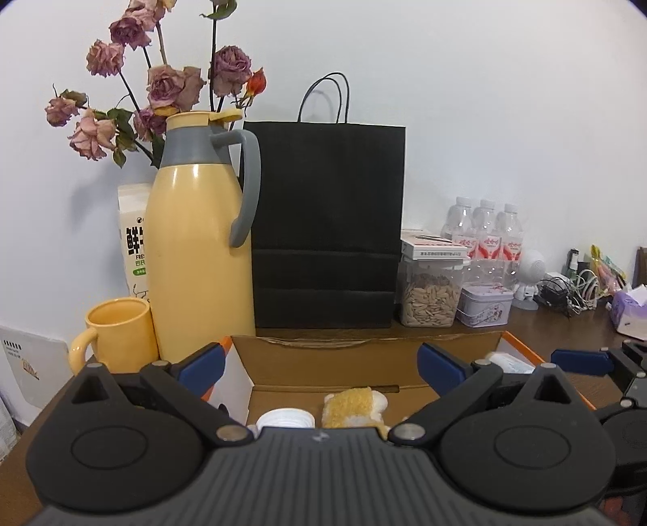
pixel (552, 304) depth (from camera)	56 cm.
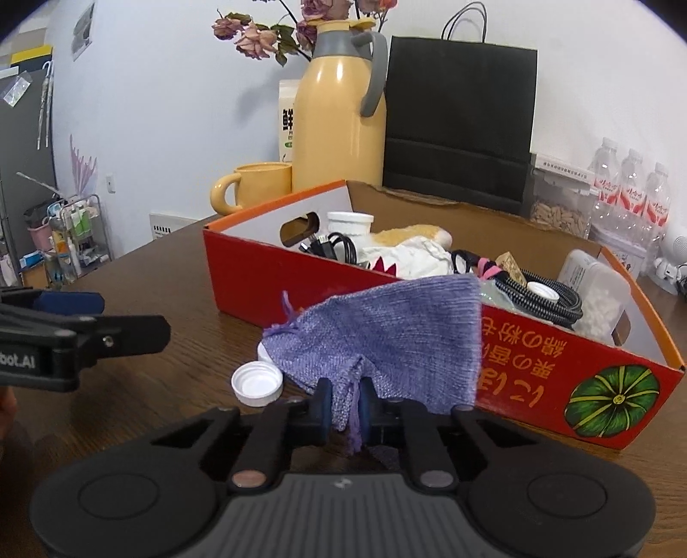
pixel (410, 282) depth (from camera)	12 cm.
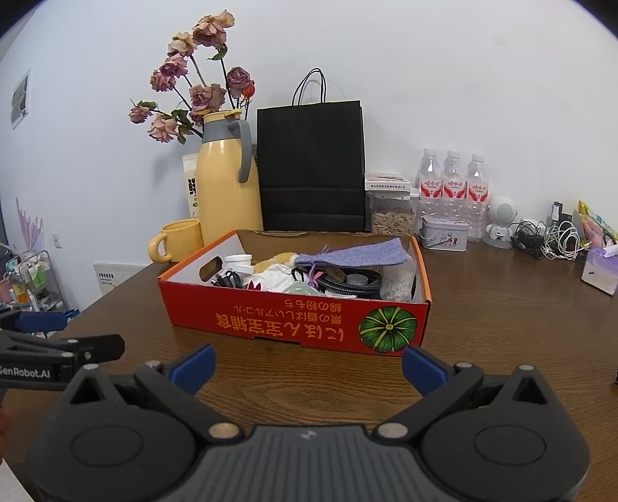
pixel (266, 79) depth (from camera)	64 cm.
